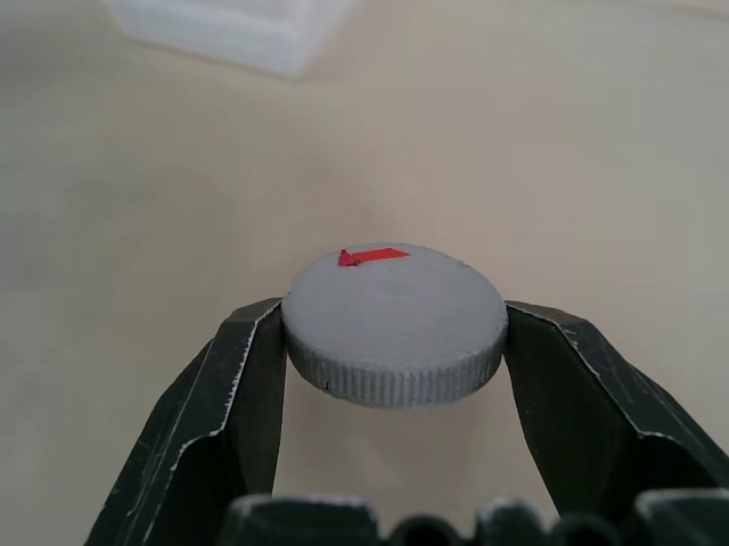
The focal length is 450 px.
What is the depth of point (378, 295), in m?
0.094
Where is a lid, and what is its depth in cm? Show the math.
Pixel: (395, 322)
Edge pixels: (285, 325), (507, 325)
Span in pixels = 507 - 285 = 222 px
Actual span ≈ 4.3 cm
Depth = focal length × actual span / span in pixels = 450 × 4.3 / 222 = 8.7 cm
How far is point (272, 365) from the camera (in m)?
0.084
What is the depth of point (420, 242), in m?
0.136
